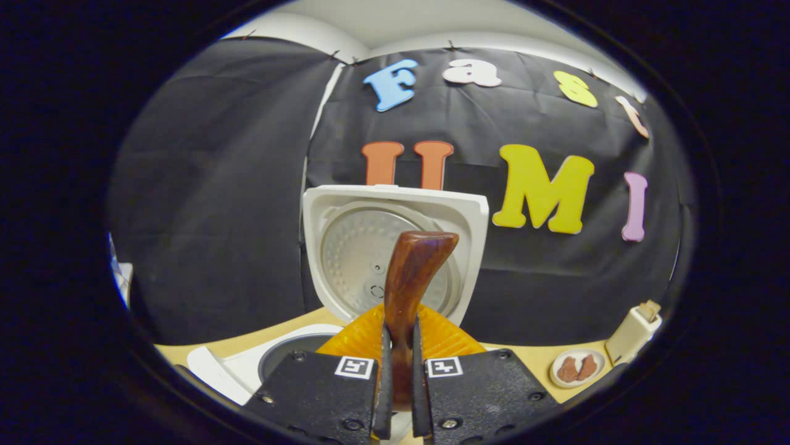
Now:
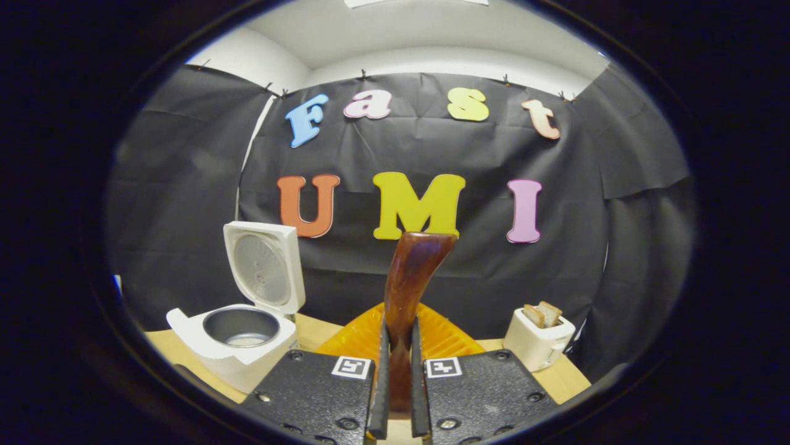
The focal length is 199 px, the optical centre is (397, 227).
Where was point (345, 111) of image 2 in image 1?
[445, 76]
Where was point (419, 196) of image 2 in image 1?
[551, 178]
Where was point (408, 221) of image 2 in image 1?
[536, 206]
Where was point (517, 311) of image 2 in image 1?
[633, 310]
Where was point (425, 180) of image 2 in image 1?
[556, 160]
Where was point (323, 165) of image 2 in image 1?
[427, 131]
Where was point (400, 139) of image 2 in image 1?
[522, 111]
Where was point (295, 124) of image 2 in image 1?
[378, 87]
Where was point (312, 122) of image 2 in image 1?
[402, 85]
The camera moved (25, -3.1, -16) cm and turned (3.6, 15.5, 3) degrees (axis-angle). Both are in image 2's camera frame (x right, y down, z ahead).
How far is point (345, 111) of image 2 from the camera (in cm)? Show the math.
In image 1: (445, 76)
Lens distortion: too large to triangulate
Depth: about 78.9 cm
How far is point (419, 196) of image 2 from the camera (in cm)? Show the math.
In image 1: (551, 178)
Lens distortion: too large to triangulate
Depth: about 76.3 cm
